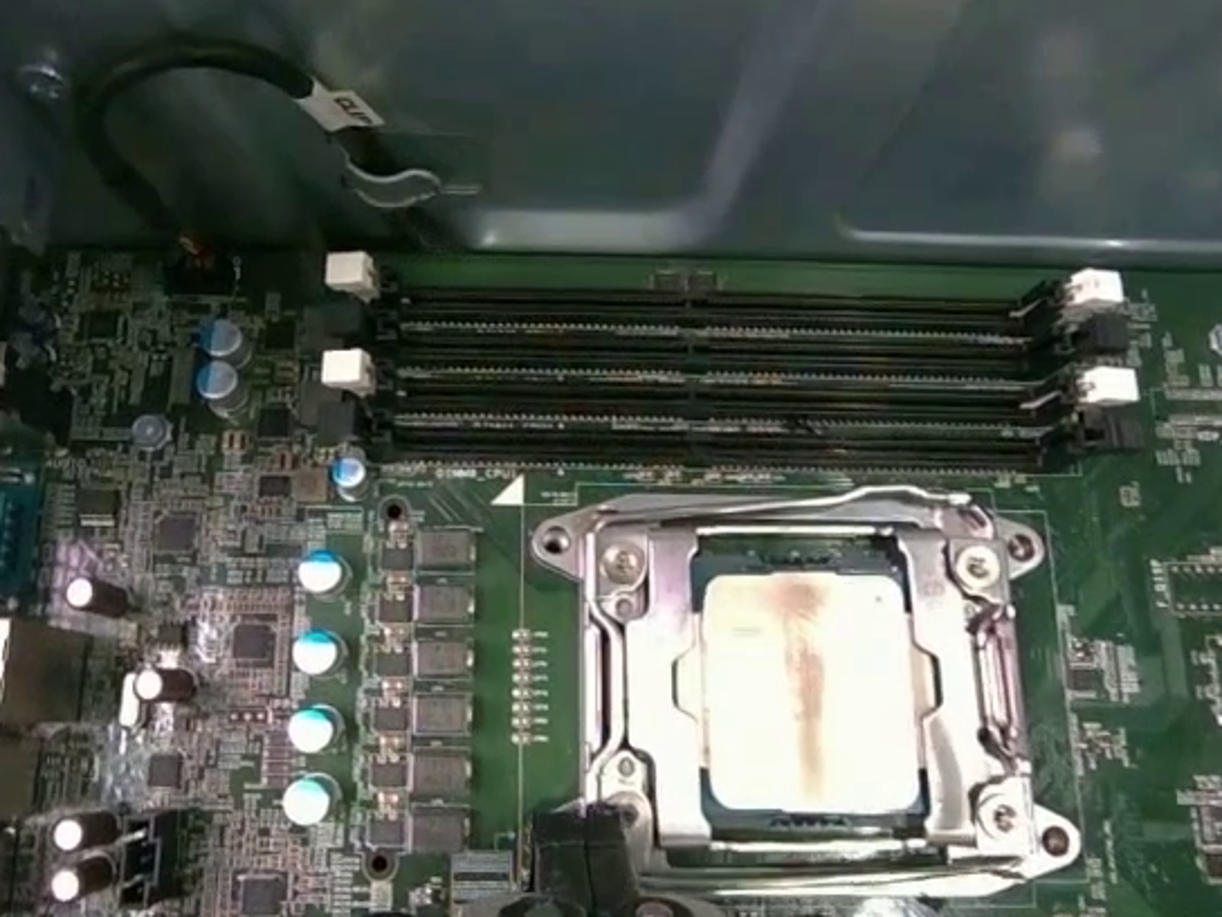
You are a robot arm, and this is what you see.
1. What width must the gripper clear to close on the metal cpu cover?
3.3 inches.
2. What is the distance between the camera and the metal cpu cover?
6.4 inches.
